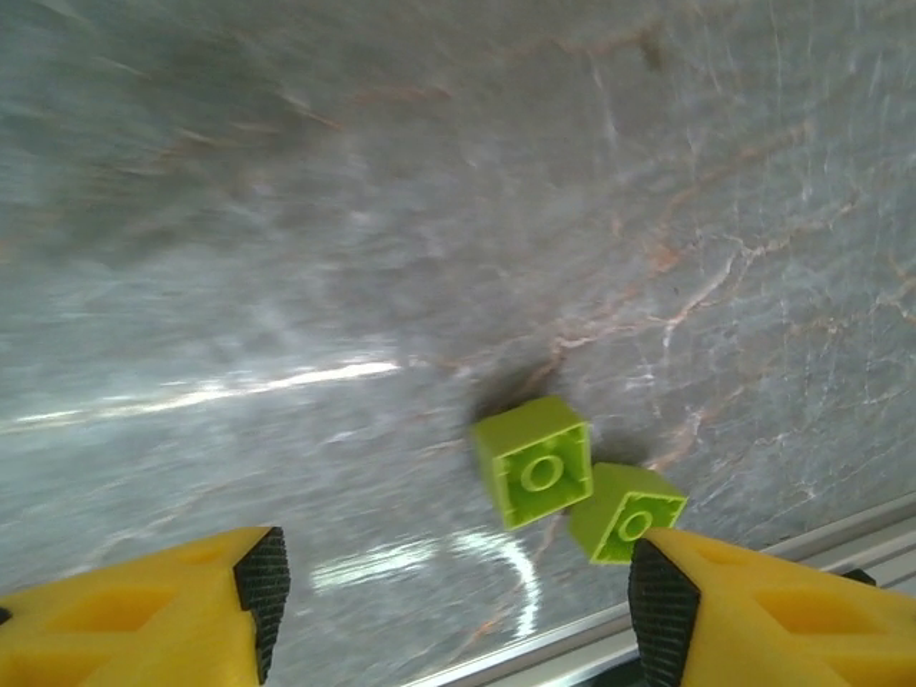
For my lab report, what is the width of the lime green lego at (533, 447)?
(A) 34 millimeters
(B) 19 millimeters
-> A
